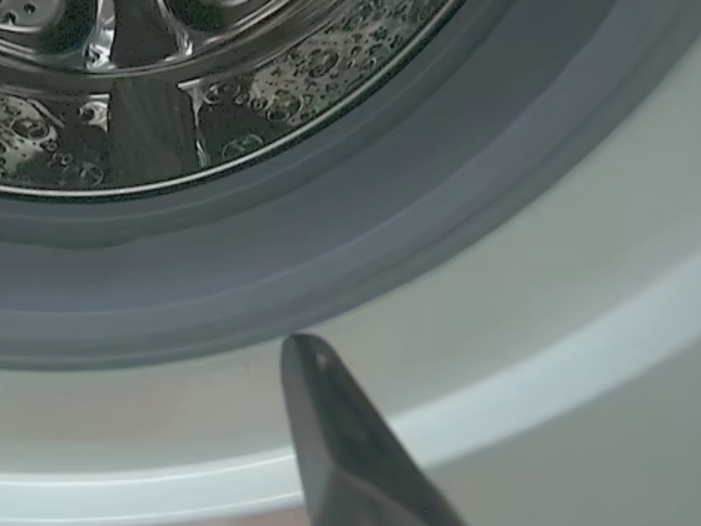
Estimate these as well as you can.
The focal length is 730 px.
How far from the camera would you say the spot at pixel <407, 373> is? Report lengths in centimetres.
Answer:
Approximately 25.4 cm.
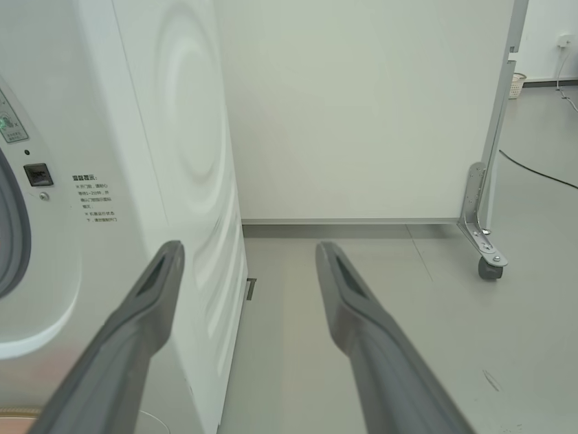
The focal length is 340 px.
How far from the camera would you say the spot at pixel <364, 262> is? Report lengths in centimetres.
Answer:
Approximately 91.7 cm.
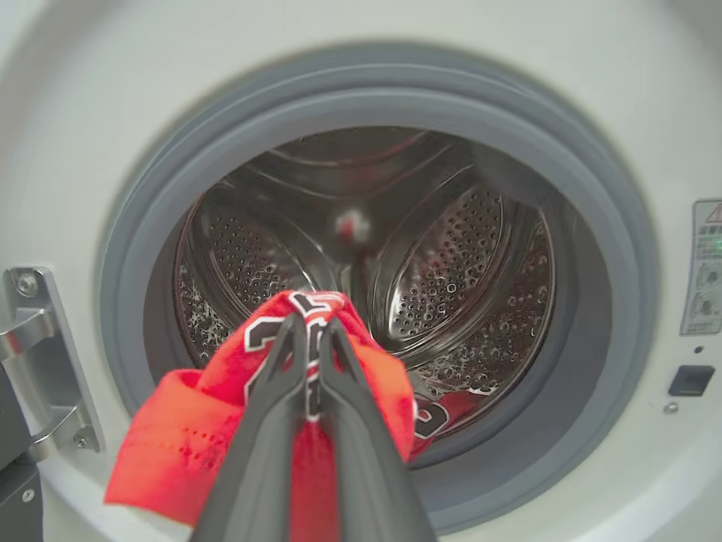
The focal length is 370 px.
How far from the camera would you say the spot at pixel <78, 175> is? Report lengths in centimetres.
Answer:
Approximately 16.3 cm.
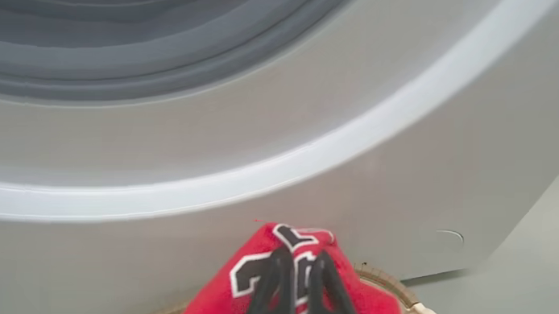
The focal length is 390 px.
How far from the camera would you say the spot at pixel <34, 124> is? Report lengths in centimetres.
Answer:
Approximately 22.3 cm.
